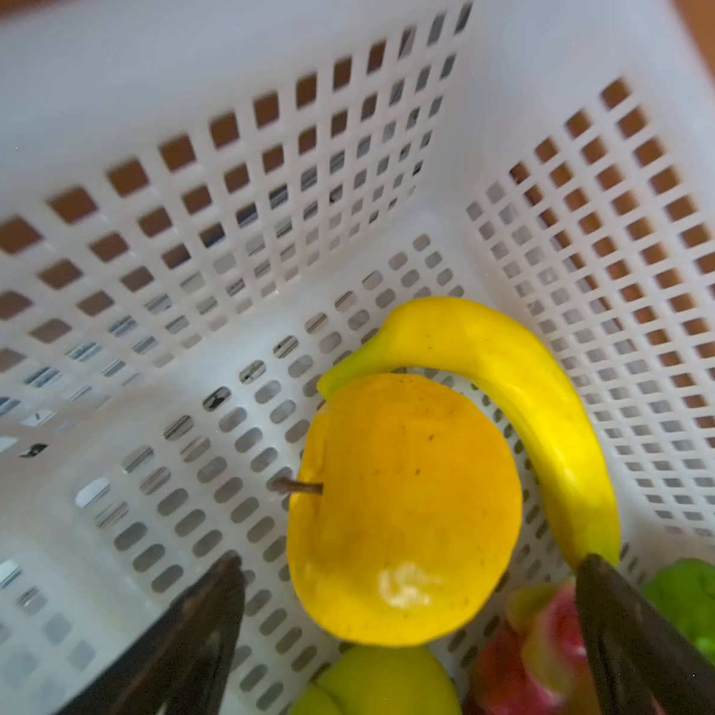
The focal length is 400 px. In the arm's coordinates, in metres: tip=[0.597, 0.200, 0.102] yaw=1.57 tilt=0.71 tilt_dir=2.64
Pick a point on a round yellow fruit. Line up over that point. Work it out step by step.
Round yellow fruit: at (406, 483)
Spot straight below the gripper: (401, 575)
Gap right in the image ≈ 0.003 m
Gap up in the image ≈ 0.020 m
Image right, in the arm's axes = (cos(yaw), sin(yaw)) = (cos(1.57), sin(1.57)) = (0.001, 1.000)
Image up, in the arm's axes = (-sin(yaw), cos(yaw)) = (-1.000, 0.001)
Move = gap right · image right + gap up · image up = 0.003 · (0.001, 1.000) + 0.020 · (-1.000, 0.001) = (-0.020, 0.003) m
Goal = tip + move = (0.597, 0.200) + (-0.020, 0.003) = (0.577, 0.203) m
Length of the move = √((-0.020)² + 0.003²) = 0.02022 m
Lined up to begin with (within 0.02 m)? 0.02022 ≥ 0.02, so no
